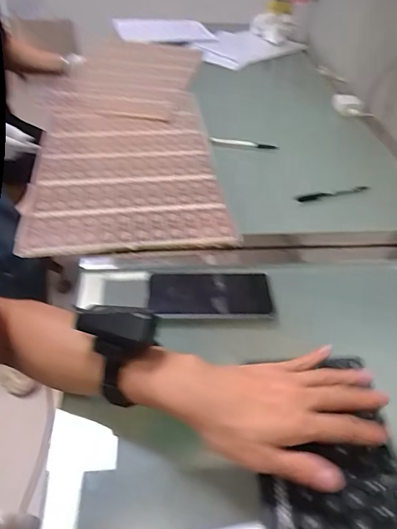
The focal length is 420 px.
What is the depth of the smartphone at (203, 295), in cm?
51.7
